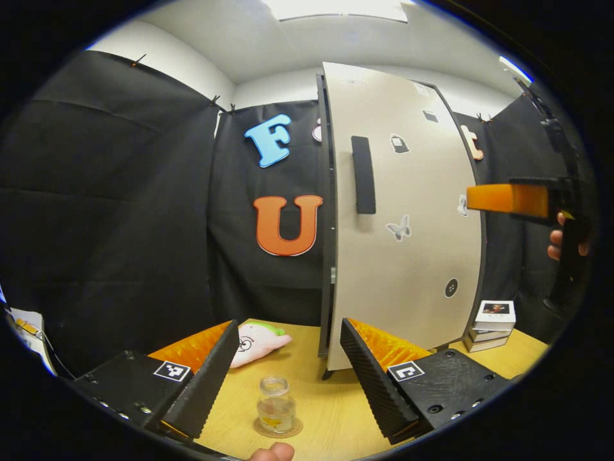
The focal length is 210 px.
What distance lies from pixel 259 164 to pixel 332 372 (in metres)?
0.999

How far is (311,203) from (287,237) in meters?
0.189

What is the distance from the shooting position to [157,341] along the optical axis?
60.3 centimetres

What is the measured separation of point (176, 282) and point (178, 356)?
0.845 m

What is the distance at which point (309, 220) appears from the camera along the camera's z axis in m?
0.847

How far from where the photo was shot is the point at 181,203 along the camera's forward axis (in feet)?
2.512

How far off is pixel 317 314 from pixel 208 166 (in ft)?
3.084

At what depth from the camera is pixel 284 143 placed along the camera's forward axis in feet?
3.053

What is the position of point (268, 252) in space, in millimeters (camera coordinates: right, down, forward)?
(-168, 109, 873)

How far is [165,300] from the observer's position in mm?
678

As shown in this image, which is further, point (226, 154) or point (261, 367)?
point (226, 154)

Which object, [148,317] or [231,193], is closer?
[148,317]

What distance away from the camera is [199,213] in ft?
2.794

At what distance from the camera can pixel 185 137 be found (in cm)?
74.5

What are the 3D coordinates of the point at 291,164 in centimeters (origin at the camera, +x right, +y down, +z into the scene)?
(-7.0, -35.2, 91.1)

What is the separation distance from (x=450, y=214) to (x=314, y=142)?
0.755m

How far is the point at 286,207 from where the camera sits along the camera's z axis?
879 millimetres

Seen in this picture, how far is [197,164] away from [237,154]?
0.214 metres

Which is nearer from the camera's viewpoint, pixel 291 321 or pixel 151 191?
pixel 151 191

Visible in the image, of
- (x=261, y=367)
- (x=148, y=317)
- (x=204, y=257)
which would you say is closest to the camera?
(x=261, y=367)

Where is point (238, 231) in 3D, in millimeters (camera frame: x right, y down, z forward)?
(-311, 5, 898)

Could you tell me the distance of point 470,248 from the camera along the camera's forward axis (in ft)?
1.151

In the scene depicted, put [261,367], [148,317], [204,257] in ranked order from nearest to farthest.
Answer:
[261,367], [148,317], [204,257]
